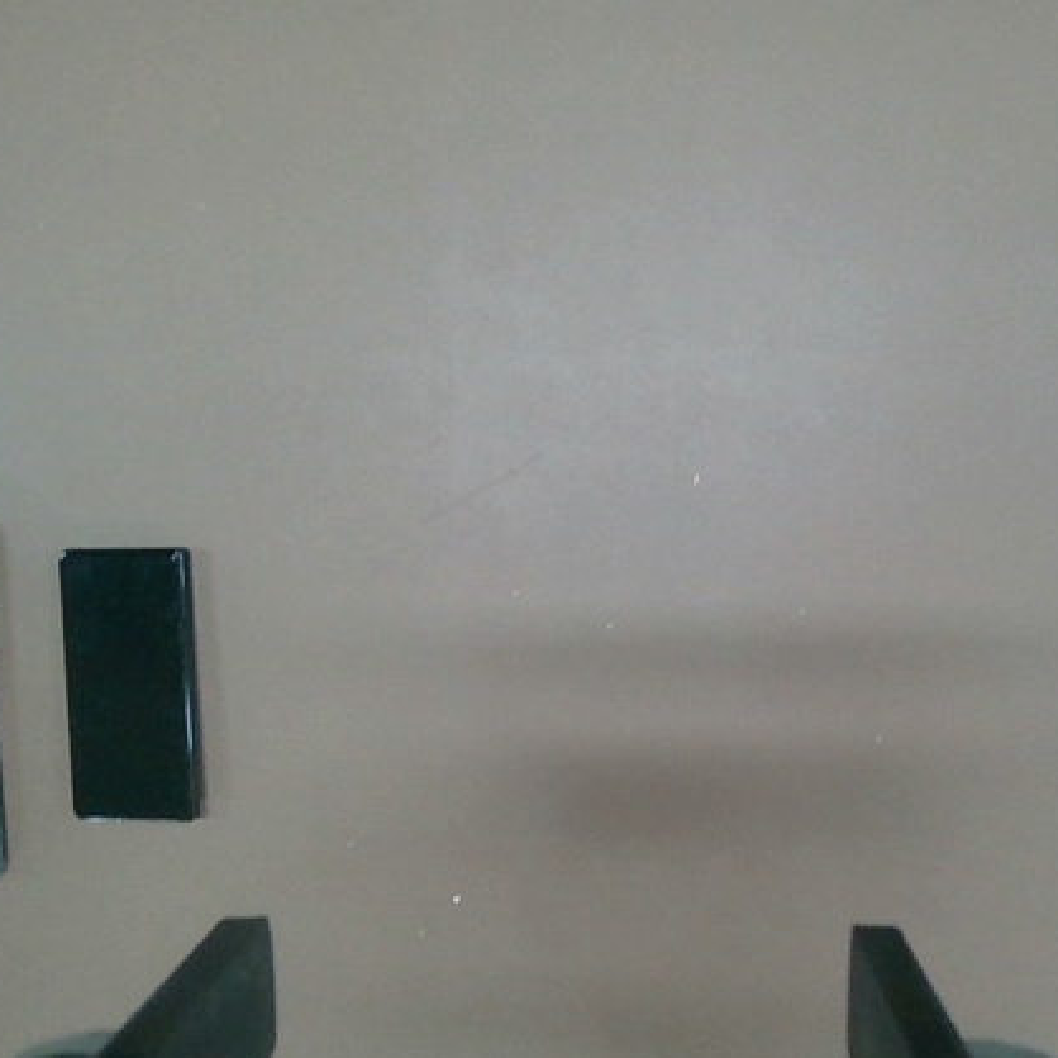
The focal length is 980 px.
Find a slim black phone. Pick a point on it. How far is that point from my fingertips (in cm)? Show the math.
Where the fingertips would meet: pixel (572, 947), depth: about 16.4 cm
Slim black phone: pixel (127, 598), depth: about 54.9 cm
Ahead = object depth - fingertip depth = 54.9 - 16.4 = 38.5 cm
Right of the fingertips: about -27.6 cm
Down from the fingertips: about -5.6 cm
Total distance = sqrt(ahead^2 + right^2 + down^2) = sqrt(38.5^2 + (-27.6)^2 + (-5.6)^2) = 47.7 cm
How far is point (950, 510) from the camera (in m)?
0.534
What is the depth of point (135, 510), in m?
0.549
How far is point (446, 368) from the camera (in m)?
0.535
